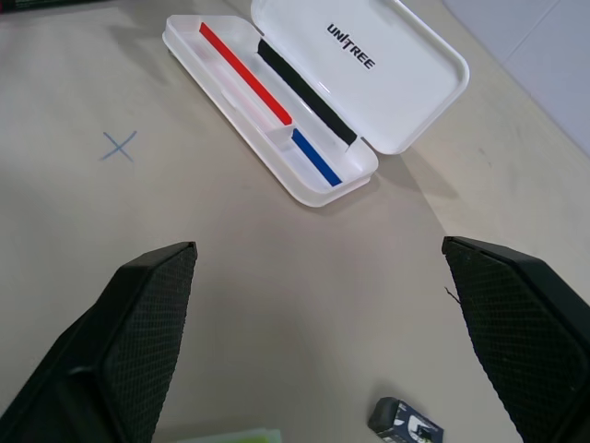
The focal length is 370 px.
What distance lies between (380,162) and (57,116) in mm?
252

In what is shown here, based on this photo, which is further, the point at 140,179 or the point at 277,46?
the point at 277,46

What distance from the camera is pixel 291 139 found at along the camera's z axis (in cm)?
30.2

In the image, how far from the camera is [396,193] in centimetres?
32.0

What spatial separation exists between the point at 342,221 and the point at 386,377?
112 millimetres

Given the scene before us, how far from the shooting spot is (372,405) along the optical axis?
198 mm

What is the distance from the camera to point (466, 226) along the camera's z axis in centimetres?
33.7

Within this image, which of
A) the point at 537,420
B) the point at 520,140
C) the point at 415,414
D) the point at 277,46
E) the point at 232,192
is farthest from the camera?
the point at 520,140

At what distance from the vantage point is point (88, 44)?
0.263m

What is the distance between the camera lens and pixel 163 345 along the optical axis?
0.251 ft

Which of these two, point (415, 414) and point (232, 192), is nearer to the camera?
point (415, 414)

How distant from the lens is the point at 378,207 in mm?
298

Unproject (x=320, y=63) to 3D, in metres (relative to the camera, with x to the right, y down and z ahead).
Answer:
(0.027, -0.137, 0.315)

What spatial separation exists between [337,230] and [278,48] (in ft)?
0.601

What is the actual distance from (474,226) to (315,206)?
177mm

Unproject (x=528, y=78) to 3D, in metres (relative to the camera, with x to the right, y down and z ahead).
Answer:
(0.415, -0.246, 0.623)

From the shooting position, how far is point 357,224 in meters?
0.277

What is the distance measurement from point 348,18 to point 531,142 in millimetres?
379

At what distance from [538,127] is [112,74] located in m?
0.596

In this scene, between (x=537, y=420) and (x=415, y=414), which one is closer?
(x=537, y=420)

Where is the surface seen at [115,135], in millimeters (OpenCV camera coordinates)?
(-110, -54, 229)

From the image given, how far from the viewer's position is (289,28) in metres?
0.322

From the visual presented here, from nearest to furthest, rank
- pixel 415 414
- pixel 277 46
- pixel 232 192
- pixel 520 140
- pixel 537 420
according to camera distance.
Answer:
1. pixel 537 420
2. pixel 415 414
3. pixel 232 192
4. pixel 277 46
5. pixel 520 140
